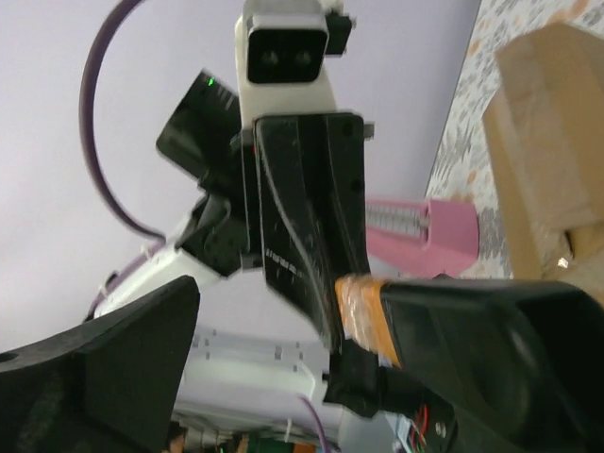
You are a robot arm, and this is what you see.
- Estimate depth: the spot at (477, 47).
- 0.700m
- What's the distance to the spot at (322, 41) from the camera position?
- 0.217m
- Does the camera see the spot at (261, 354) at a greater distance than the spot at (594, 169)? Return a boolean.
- true
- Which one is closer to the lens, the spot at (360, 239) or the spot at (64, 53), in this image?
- the spot at (360, 239)
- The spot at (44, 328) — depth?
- 0.819m
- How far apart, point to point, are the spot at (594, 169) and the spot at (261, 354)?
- 0.422m
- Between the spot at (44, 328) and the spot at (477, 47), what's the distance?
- 0.972m
